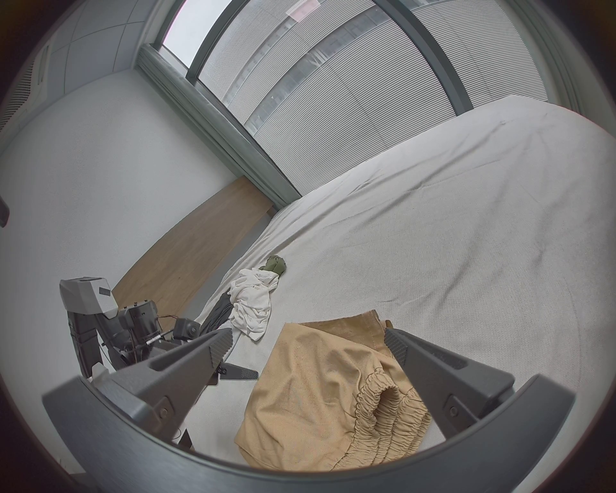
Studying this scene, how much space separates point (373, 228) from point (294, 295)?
26.1 cm

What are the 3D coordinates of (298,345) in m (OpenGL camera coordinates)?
(-0.014, -0.148, -0.229)

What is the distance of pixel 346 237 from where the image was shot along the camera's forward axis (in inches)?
17.27

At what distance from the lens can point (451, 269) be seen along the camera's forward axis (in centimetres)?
19.0

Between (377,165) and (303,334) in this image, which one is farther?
(377,165)

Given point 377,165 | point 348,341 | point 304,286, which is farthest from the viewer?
point 377,165

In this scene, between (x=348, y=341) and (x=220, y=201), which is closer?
(x=348, y=341)

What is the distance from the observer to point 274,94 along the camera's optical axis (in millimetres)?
935

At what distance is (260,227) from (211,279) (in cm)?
58.4

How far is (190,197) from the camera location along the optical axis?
105.1cm

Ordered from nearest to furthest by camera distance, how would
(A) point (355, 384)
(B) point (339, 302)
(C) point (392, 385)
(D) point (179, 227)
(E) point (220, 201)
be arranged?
(C) point (392, 385) < (A) point (355, 384) < (B) point (339, 302) < (D) point (179, 227) < (E) point (220, 201)

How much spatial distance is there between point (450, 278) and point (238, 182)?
1.50 m

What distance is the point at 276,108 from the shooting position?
1.00 meters

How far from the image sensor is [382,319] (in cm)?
20.0

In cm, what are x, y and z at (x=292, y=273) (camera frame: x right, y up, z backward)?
(-4.7, -7.9, -50.4)

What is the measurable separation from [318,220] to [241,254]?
728 mm

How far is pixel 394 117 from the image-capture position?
0.80m

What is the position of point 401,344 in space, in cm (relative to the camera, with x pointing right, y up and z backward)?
(4.8, -4.9, -7.0)

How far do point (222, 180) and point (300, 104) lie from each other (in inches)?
34.49

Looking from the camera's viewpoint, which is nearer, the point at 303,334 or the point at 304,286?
the point at 303,334

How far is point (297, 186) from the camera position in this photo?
139.5 centimetres

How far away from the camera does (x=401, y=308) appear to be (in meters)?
0.21

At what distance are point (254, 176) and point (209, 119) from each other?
0.61 m
